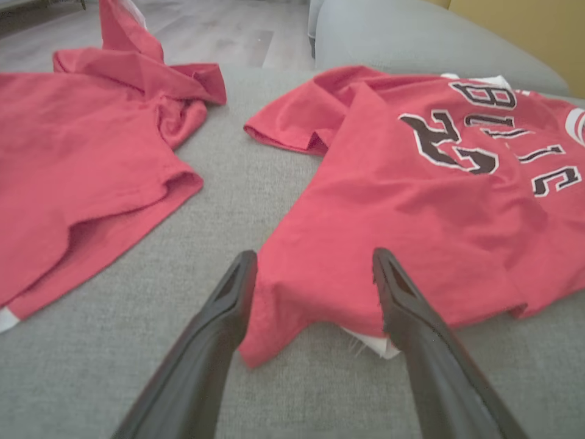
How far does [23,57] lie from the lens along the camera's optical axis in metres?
1.548

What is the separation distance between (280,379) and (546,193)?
0.775ft

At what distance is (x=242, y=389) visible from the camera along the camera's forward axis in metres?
0.139

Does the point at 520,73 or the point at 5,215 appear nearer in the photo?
the point at 5,215

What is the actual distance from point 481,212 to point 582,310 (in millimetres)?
84

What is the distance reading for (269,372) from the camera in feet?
0.468

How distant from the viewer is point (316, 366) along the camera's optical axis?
5.67 inches

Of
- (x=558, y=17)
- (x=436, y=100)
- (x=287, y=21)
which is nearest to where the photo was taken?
(x=436, y=100)

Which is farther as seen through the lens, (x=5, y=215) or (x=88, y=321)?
(x=5, y=215)

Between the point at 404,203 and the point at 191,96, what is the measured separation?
21.7 centimetres

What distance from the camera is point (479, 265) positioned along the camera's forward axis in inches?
5.94

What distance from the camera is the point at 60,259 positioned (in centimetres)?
16.9

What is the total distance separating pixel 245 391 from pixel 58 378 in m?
0.087

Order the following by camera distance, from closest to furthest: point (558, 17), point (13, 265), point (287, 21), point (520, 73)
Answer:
point (13, 265) → point (520, 73) → point (558, 17) → point (287, 21)

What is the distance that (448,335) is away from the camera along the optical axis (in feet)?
0.216

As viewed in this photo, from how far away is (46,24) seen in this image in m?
2.077

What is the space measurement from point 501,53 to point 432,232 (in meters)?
0.788

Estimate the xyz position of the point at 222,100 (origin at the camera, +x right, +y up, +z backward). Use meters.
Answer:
(-0.069, 0.118, -0.307)

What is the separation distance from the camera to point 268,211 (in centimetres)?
20.2

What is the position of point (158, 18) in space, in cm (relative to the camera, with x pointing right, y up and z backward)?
(-98.9, 149.1, -229.2)

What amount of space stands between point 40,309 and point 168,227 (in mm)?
76

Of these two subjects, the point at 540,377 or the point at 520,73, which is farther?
the point at 520,73

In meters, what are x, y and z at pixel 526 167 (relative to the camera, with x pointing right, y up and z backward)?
(0.199, 0.045, -0.238)
